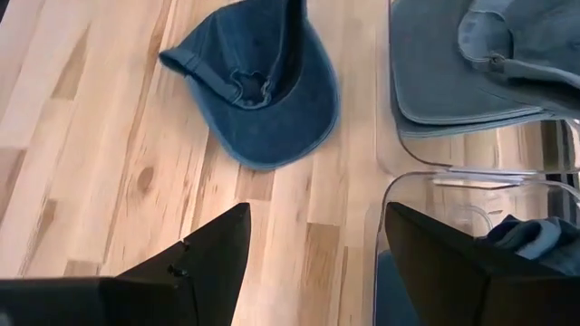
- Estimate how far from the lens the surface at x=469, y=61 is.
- 29.9 cm
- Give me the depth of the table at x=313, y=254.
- 33.5 cm
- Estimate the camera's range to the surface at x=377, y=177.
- 35.5 cm
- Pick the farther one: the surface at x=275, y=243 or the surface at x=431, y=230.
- the surface at x=275, y=243
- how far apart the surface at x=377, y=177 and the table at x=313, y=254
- 11.9 cm
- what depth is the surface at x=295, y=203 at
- 34.9 cm
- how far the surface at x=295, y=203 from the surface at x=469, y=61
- 24.0 cm
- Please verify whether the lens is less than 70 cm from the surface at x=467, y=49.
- yes
